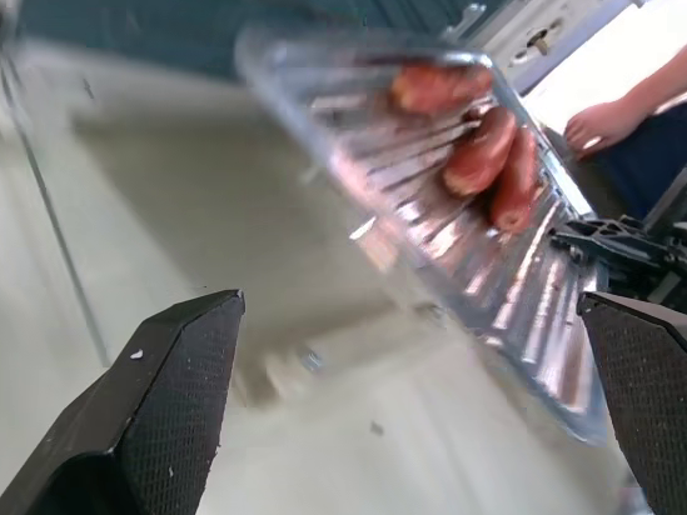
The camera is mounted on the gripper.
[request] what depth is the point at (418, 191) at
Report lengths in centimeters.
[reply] 18.9 centimeters.
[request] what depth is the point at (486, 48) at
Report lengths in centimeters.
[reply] 31.4 centimeters.
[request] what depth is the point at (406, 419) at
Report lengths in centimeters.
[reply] 25.6 centimeters.
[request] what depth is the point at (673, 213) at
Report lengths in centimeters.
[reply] 25.2 centimeters.
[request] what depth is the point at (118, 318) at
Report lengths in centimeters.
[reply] 18.3 centimeters.
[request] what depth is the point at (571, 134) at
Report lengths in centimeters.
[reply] 83.1 centimeters.
